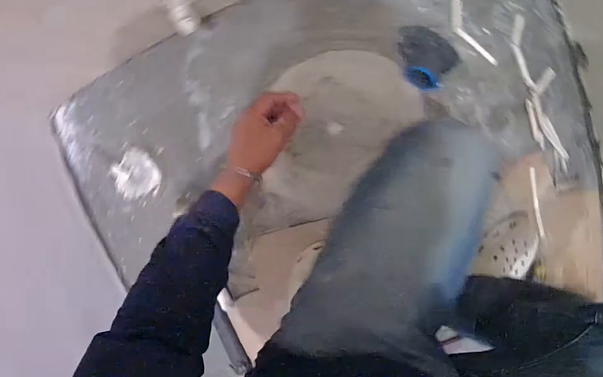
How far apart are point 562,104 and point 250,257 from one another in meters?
0.675

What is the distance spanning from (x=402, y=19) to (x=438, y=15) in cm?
6.6

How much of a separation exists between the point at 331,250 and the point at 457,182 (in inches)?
6.26

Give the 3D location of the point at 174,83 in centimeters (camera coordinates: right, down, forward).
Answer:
(-23.7, -19.1, 67.3)

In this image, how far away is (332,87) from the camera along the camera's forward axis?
24.10 inches

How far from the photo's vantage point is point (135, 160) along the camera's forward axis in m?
0.707

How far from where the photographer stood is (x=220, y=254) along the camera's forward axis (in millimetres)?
408

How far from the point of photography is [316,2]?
60.5cm

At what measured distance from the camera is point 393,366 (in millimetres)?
390

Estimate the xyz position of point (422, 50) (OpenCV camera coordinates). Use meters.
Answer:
(0.199, -0.233, 0.603)

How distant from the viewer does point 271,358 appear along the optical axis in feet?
1.416

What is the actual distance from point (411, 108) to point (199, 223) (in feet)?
1.304

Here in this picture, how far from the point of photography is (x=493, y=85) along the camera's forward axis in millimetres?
616

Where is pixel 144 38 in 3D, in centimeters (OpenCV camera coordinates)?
(-28.0, -25.7, 60.3)

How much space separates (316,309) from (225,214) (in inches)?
5.73

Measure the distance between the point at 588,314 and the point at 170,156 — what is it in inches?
28.02

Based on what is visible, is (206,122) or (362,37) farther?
(206,122)

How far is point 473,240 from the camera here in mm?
442

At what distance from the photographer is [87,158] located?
0.705m
